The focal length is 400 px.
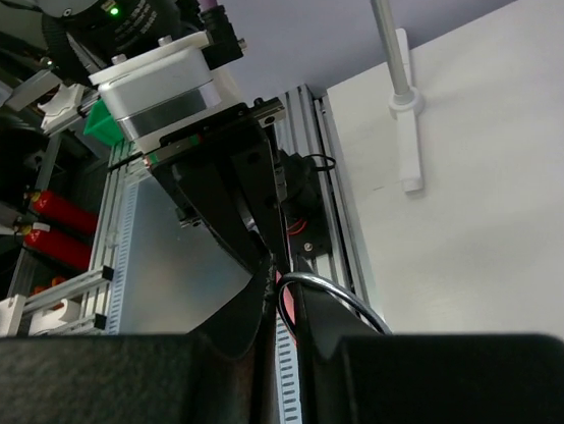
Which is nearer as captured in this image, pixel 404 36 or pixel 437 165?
pixel 437 165

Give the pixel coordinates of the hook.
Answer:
[327,286]

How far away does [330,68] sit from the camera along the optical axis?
834 millimetres

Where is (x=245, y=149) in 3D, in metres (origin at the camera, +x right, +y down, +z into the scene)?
(-0.019, -0.032, 0.206)

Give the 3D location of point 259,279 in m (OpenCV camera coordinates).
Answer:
(-0.006, 0.019, 0.113)

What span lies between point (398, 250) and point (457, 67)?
0.35m

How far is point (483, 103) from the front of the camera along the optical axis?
630mm

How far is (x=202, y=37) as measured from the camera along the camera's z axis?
158 millimetres

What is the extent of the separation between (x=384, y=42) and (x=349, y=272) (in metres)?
0.35

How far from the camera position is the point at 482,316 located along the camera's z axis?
0.49 m

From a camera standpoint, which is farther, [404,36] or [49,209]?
[49,209]

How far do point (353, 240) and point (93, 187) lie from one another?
2.38 meters

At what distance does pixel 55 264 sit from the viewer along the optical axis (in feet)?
7.02

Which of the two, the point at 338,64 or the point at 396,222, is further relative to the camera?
the point at 338,64

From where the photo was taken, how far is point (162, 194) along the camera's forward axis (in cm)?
91.6

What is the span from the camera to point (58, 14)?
0.20m

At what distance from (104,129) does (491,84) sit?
3.054 feet

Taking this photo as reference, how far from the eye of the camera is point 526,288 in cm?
47.8
